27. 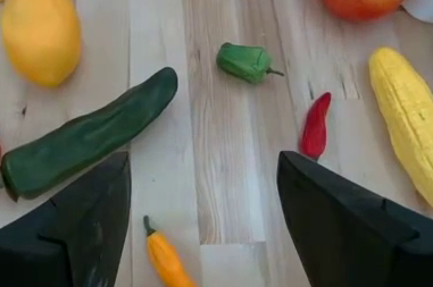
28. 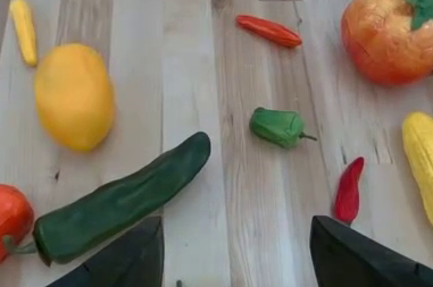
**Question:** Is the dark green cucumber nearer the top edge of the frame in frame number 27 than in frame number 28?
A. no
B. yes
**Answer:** B

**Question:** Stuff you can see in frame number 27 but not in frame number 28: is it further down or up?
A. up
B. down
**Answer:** B

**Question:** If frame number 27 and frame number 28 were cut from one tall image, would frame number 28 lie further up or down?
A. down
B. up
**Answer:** B

